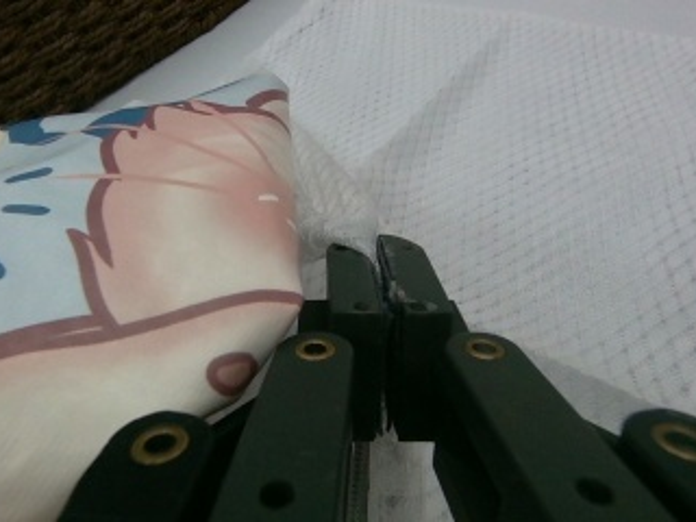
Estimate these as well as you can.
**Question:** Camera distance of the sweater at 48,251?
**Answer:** In this image, the depth of the sweater at 48,251 is roughly 9.1 cm.

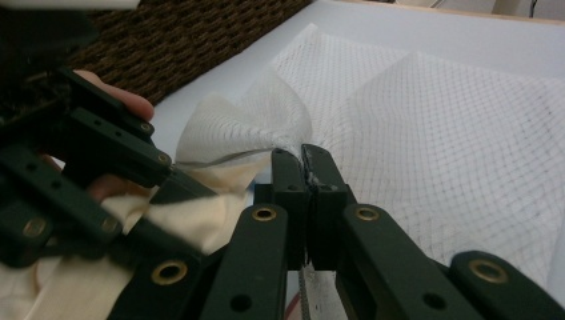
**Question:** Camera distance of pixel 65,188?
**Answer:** In this image, the depth of pixel 65,188 is roughly 8.7 cm.

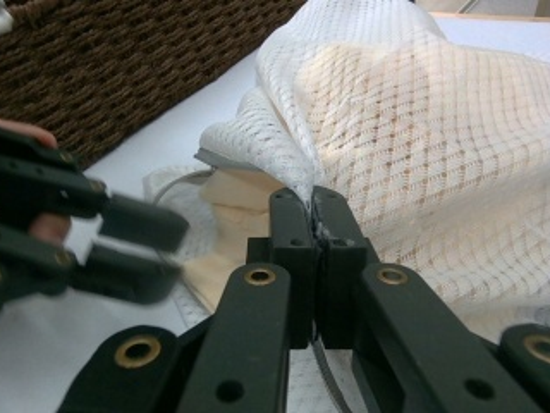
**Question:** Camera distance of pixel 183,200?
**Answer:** In this image, the depth of pixel 183,200 is roughly 22.9 cm.

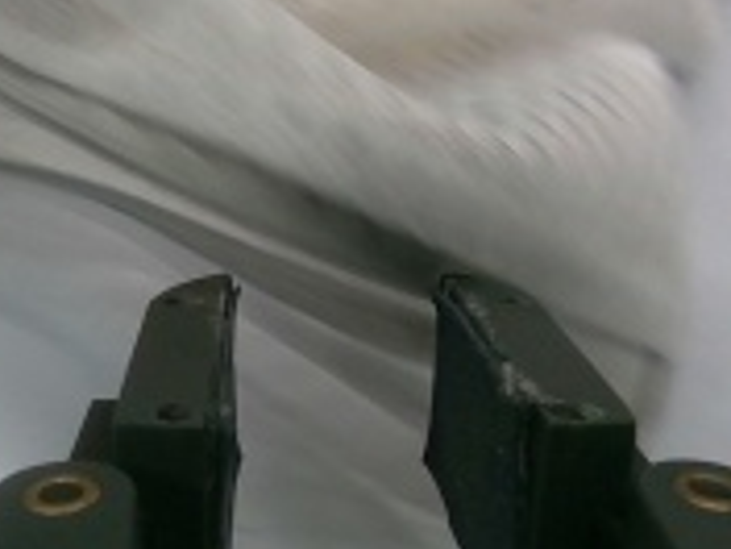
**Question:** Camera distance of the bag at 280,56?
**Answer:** In this image, the depth of the bag at 280,56 is roughly 16.0 cm.

